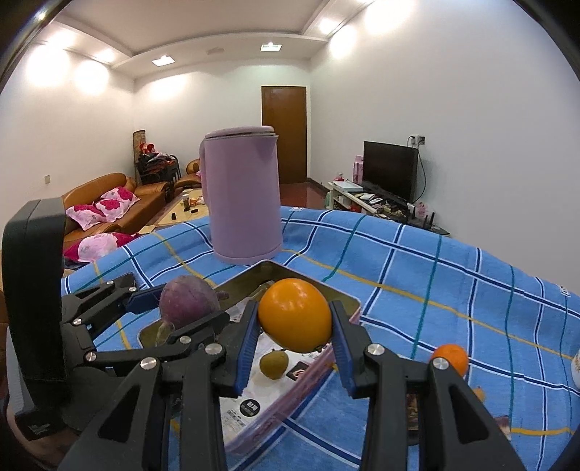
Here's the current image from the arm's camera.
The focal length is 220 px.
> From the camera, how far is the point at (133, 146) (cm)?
Depth: 320.3 centimeters.
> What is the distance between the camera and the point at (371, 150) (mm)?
I'd estimate 1923 millimeters.
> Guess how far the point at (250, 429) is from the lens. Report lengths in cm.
It's roughly 11.3 centimeters from the lens.
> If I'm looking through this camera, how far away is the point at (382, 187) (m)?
1.885 meters.
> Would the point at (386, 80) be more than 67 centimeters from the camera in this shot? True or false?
true
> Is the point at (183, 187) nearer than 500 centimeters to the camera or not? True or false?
true
